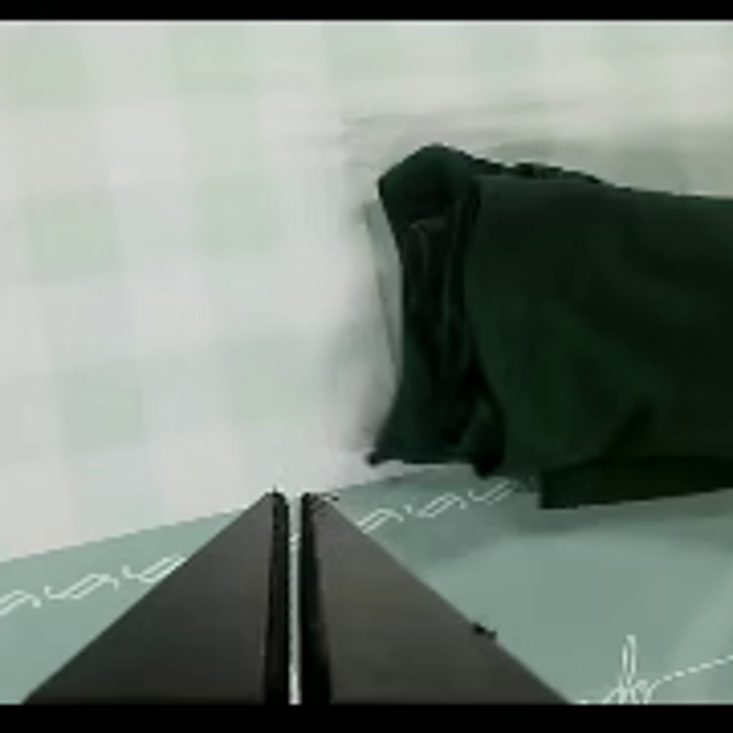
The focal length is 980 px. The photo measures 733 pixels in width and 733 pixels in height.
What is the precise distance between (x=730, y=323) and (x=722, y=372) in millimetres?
23

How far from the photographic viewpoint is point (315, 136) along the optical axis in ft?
1.576

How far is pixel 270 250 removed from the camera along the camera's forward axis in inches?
18.43

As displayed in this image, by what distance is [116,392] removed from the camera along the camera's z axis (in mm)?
438

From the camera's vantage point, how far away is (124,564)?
0.433 m

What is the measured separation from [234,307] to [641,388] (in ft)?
0.640

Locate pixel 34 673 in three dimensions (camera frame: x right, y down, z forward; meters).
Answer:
(-0.144, 0.134, 0.416)

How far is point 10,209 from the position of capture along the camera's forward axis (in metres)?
0.429

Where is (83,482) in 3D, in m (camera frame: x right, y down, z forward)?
(-0.126, 0.052, 0.430)

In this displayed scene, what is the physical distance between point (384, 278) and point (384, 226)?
0.087 ft

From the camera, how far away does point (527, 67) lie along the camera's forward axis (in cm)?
52.3

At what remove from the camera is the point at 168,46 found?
1.507ft

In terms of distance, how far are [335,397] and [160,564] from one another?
4.48 inches

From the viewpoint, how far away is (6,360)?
16.67 inches

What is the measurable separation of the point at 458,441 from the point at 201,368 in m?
0.128

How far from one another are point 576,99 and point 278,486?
26.2 centimetres

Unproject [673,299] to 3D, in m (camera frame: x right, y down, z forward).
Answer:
(0.142, -0.031, 0.463)

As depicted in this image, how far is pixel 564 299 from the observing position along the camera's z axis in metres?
0.455
